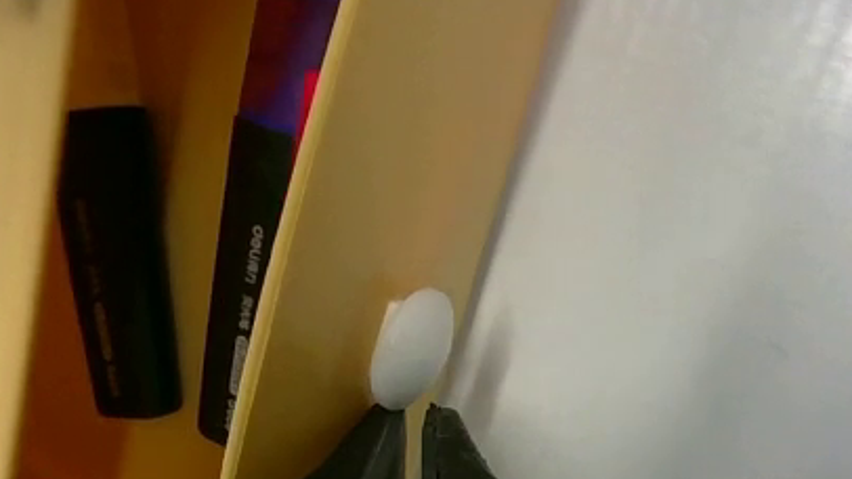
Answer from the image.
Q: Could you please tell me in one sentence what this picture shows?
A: A close-up view shows an open, light wooden-coloured drawer with a white knob on its front and dark objects inside, with the dark tips of a gripper near the knob.
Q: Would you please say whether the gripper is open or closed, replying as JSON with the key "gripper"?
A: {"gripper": "partly open"}
Q: how far forward along the approach axis is the point seen at <114, 263> relative to the finger tips
No need to be exact.
A: 50 millimetres
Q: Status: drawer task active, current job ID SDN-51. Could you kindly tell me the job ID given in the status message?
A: The job ID is SDN-51.
Q: How far forward, along the gripper's axis, is the white knob seen at <412, 347> from the tips of the jaws? No need to be exact.
A: 8 millimetres
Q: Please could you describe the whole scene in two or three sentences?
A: A pale yellowish drawer stands open on the left, holding two long black items, one with light lettering, and something purple and red. A rounded white knob is fixed to the drawer's front, with dark gripper tips just below it. A smooth, pale grey surface fills the right side of the view.
